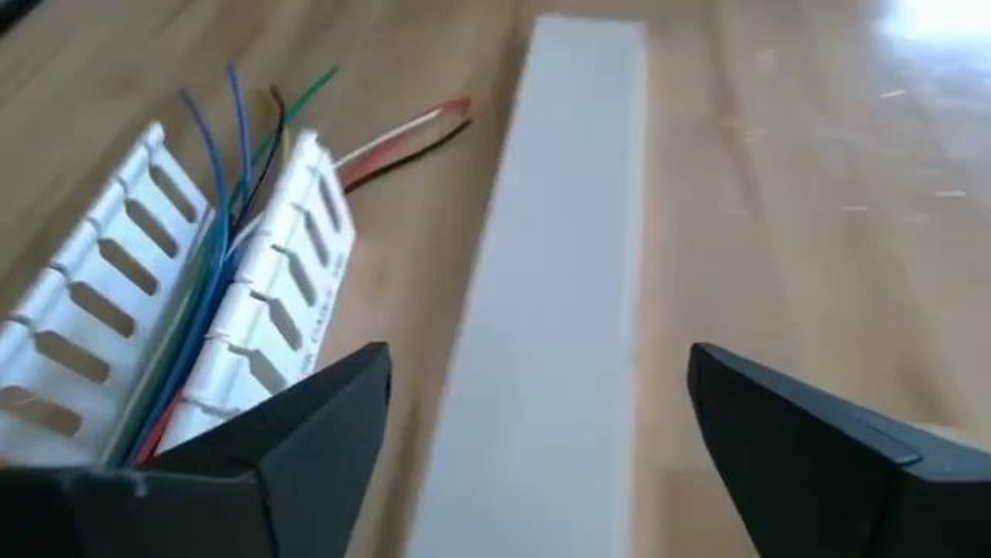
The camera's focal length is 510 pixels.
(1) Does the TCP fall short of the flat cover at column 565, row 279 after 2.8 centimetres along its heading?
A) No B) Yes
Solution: B
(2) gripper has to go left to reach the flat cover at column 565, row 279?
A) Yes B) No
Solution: B
